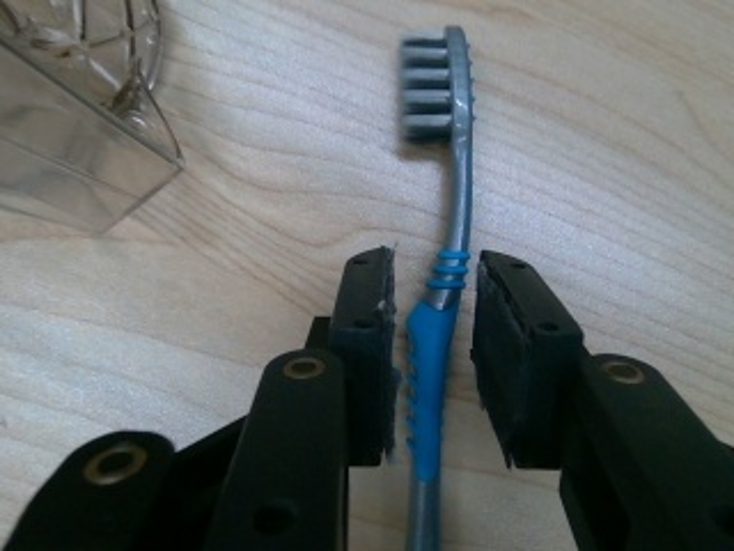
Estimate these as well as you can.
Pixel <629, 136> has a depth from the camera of 12.6 cm.
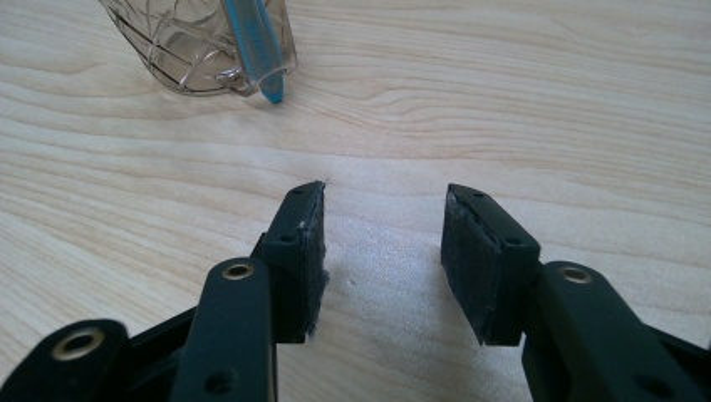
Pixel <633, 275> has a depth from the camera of 10.6 cm.
